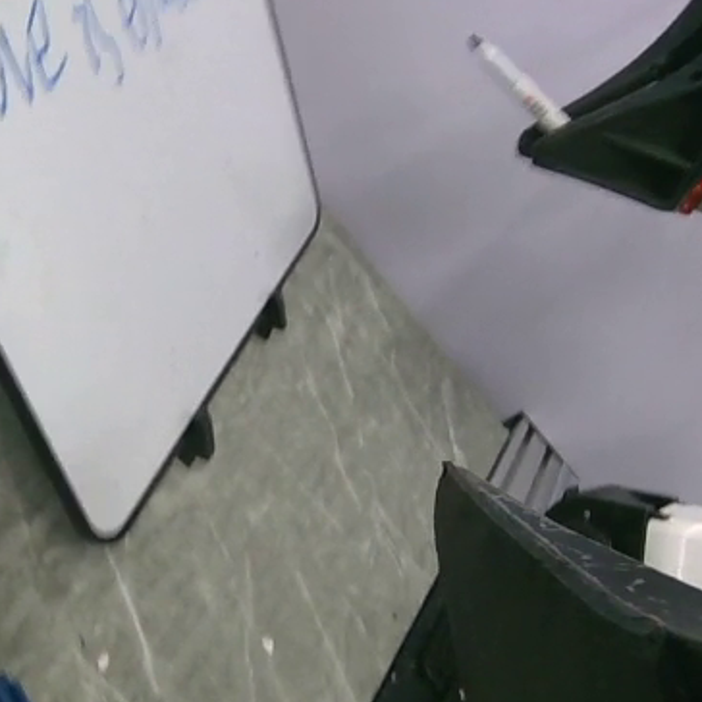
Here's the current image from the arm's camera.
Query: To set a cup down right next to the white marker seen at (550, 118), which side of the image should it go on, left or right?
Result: right
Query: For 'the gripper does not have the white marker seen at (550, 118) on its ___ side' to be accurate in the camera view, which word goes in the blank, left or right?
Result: left
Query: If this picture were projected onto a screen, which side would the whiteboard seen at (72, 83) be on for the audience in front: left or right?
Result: left
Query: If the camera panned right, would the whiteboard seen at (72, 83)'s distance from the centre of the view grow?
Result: yes
